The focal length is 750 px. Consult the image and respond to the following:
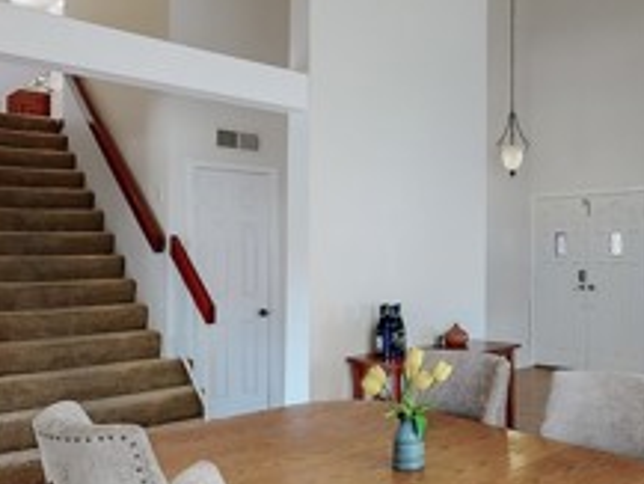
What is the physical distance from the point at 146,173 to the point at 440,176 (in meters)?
2.34

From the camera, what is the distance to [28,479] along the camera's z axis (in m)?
4.30

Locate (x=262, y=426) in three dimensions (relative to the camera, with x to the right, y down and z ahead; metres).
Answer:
(-0.18, 0.63, 2.53)

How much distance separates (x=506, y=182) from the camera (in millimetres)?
8420

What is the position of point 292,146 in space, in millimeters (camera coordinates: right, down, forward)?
(-129, -521, 4395)

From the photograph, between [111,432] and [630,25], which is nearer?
[111,432]

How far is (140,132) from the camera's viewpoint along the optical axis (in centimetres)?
609

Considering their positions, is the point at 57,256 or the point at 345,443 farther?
the point at 57,256

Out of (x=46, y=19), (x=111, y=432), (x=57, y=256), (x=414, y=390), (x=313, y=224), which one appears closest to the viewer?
(x=111, y=432)

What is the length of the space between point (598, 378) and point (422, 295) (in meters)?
2.54

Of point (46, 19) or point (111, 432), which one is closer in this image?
point (111, 432)

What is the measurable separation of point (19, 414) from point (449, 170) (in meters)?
3.03

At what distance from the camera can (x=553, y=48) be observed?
8.37 m

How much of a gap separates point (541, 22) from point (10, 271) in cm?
615

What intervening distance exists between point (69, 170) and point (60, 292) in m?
1.67

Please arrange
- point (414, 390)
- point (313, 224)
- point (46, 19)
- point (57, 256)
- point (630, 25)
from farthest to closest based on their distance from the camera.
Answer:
point (630, 25) > point (57, 256) > point (313, 224) > point (46, 19) > point (414, 390)

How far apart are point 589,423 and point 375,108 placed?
111 inches

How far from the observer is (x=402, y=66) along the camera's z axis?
188 inches

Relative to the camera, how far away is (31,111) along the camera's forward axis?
11389mm

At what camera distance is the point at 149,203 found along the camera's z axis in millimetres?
5905

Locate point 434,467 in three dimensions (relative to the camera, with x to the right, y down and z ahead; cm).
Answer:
(31, 60, 192)

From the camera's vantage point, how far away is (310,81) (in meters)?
4.33

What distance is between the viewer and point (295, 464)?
2019 millimetres
